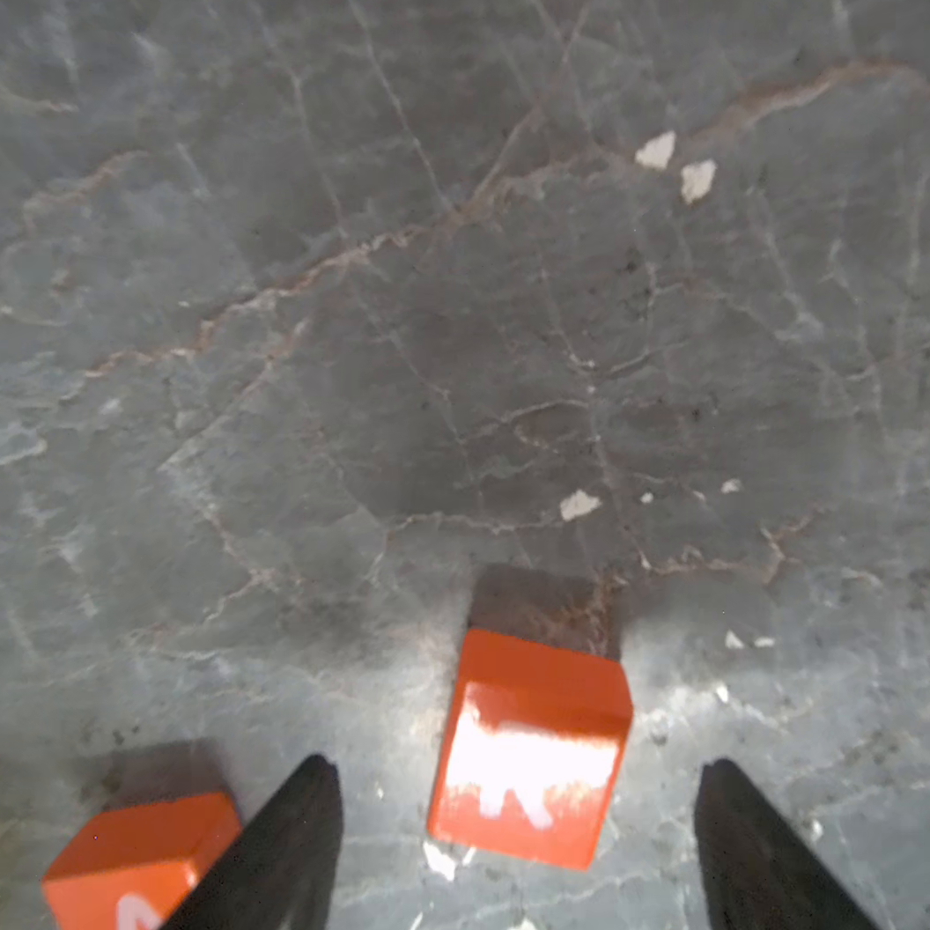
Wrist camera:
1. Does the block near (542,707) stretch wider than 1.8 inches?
Nope.
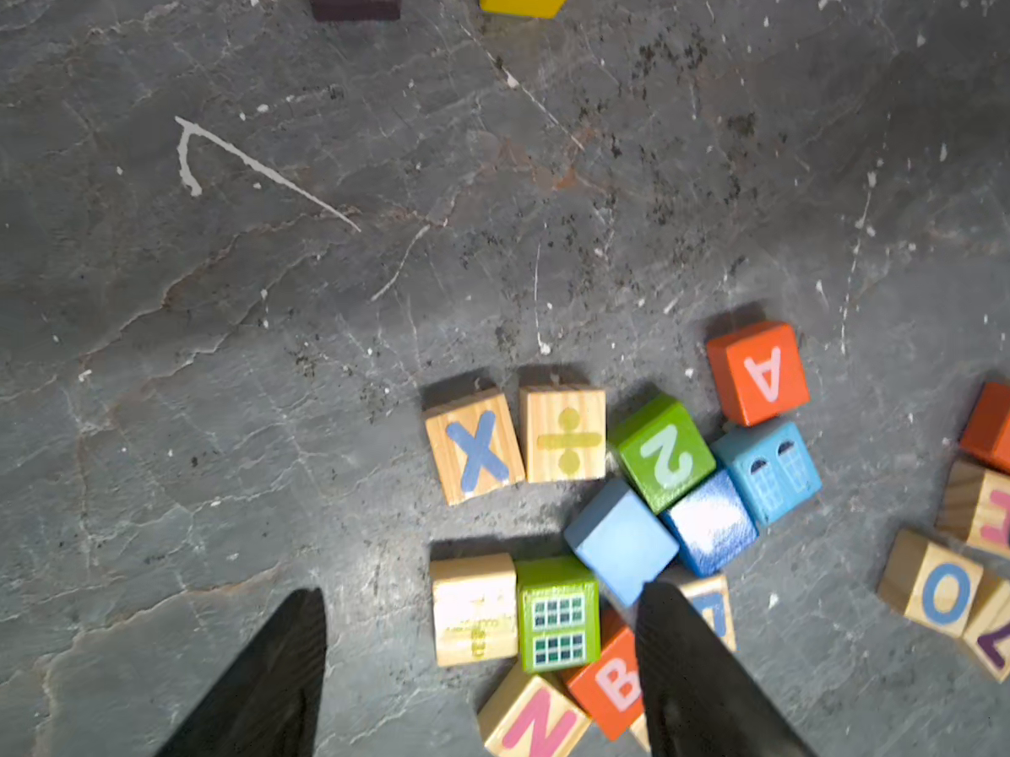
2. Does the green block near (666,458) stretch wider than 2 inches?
Nope.
